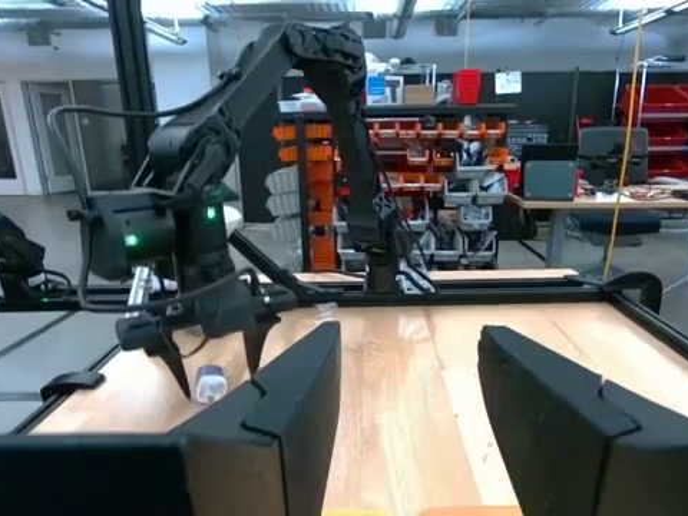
Q: checking depth order, the surface at 651,98 or the surface at 311,349 nearer the camera?
A: The surface at 311,349
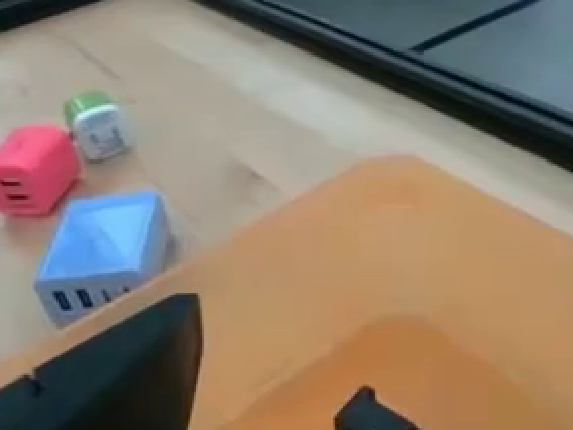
Q: checking depth order, the surface at 416,118 or the surface at 450,311 nearer the camera?
A: The surface at 450,311
